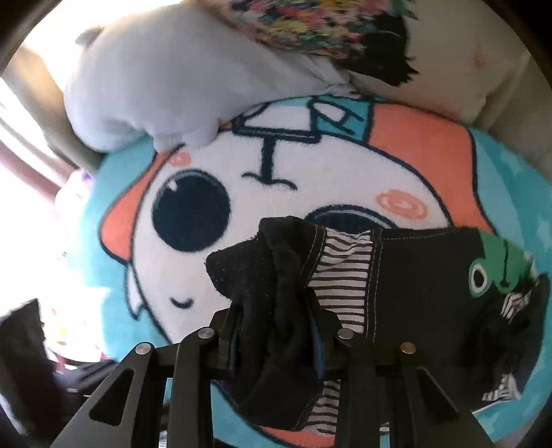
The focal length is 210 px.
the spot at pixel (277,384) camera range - 7.6 cm
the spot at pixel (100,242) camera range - 22.3 cm
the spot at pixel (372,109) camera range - 18.2 cm
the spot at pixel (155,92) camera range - 16.0 cm
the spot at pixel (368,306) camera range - 11.1 cm
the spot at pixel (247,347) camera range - 7.4 cm
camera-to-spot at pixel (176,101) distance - 17.7 cm
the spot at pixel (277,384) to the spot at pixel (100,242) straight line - 28.9 cm
